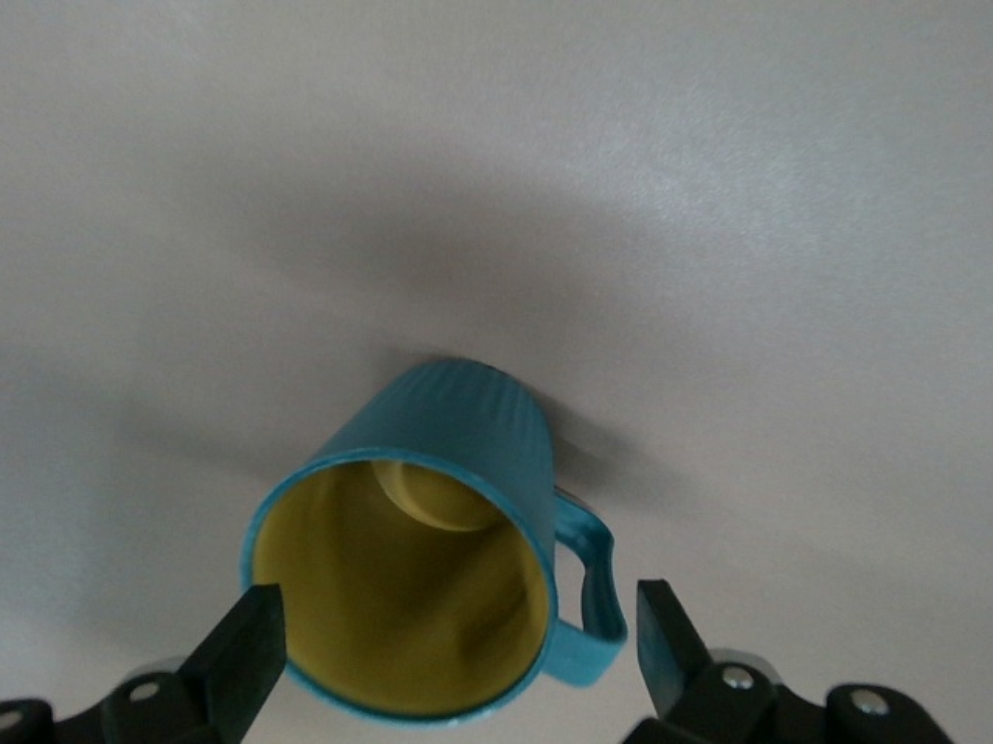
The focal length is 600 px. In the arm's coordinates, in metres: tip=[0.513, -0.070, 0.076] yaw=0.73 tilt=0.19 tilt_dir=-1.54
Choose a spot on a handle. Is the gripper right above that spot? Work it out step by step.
Handle: pixel (581, 654)
Where the gripper would land: (494, 475)
Offset right in the picture ≈ 0.034 m
Offset up in the picture ≈ -0.028 m
Picture right, in the arm's axes = (cos(yaw), sin(yaw)) = (cos(0.73), sin(0.73)) = (0.745, 0.667)
Picture up, in the arm's axes = (-sin(yaw), cos(yaw)) = (-0.667, 0.745)
Move = offset right × picture right + offset up × picture up = 0.034 × (0.745, 0.667) + (-0.028) × (-0.667, 0.745) = (0.044, 0.002) m
New position = tip + move = (0.513, -0.070) + (0.044, 0.002) = (0.557, -0.068) m
Distance to move = √(0.044² + 0.002²) = 0.044 m
Lined up (within 0.02 m)? 0.044 ≥ 0.02, so no
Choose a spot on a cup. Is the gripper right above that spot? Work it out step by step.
Cup: pixel (405, 543)
Where the gripper would land: (494, 475)
Offset right in the picture ≈ -0.030 m
Offset up in the picture ≈ -0.019 m
Picture right, in the arm's axes = (cos(yaw), sin(yaw)) = (cos(0.73), sin(0.73)) = (0.745, 0.667)
Picture up, in the arm's axes = (-sin(yaw), cos(yaw)) = (-0.667, 0.745)
Move = offset right × picture right + offset up × picture up = -0.030 × (0.745, 0.667) + (-0.019) × (-0.667, 0.745) = (-0.010, -0.034) m
New position = tip + move = (0.513, -0.070) + (-0.010, -0.034) = (0.503, -0.104) m
Distance to move = √((-0.010)² + (-0.034)²) = 0.035 m
Lined up (within 0.02 m)? 0.035 ≥ 0.02, so no
